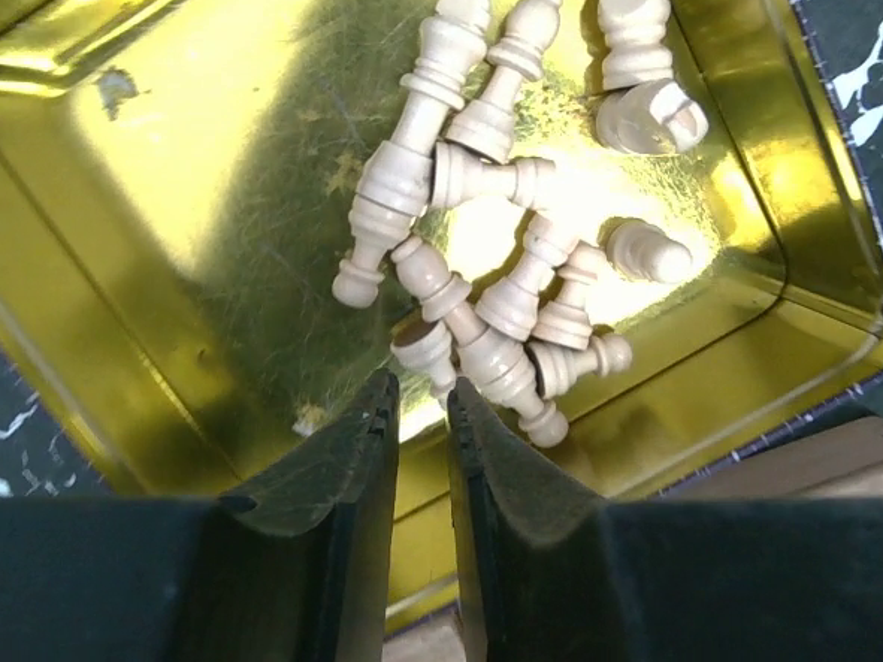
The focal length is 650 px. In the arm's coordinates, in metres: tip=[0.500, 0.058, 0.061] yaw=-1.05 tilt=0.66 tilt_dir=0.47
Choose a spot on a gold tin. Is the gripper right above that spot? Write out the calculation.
Gold tin: at (109, 109)
Going straight down, the gripper lands at: (418, 363)
Offset right in the image ≈ -0.080 m
Offset up in the image ≈ 0.064 m
Image right, in the arm's axes = (cos(yaw), sin(yaw)) = (cos(-1.05), sin(-1.05)) = (0.498, -0.867)
Image up, in the arm's axes = (-sin(yaw), cos(yaw)) = (0.867, 0.498)
Move = offset right * image right + offset up * image up = -0.080 * (0.498, -0.867) + 0.064 * (0.867, 0.498) = (0.016, 0.101) m
New position = tip + move = (0.500, 0.058) + (0.016, 0.101) = (0.516, 0.159) m
Length of the move = sqrt(0.016^2 + 0.101^2) = 0.102 m
Lined up (within 0.02 m)? 0.102 >= 0.02, so no
